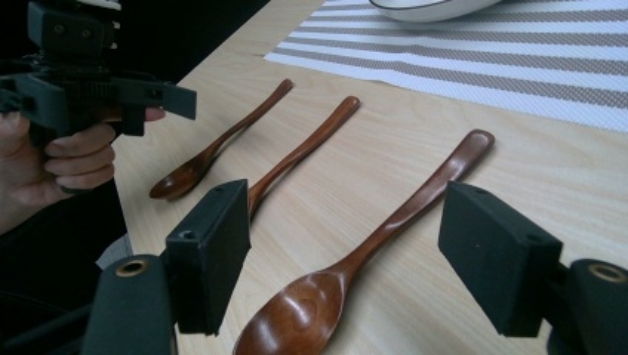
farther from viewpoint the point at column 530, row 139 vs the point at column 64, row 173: the point at column 64, row 173
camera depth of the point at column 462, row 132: 19.7 centimeters
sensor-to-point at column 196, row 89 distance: 50.3 centimeters
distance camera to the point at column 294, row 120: 30.2 centimeters
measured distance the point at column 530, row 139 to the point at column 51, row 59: 33.4 centimeters
